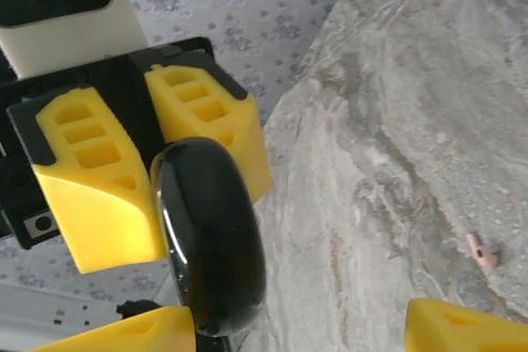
to reach the tiny pink scrap at 477,249 do the jaws go right? -> Yes
How far forward must the end effector still travel before its fingertips draw even with the tiny pink scrap at 477,249? -> The tiny pink scrap at 477,249: 175 mm.
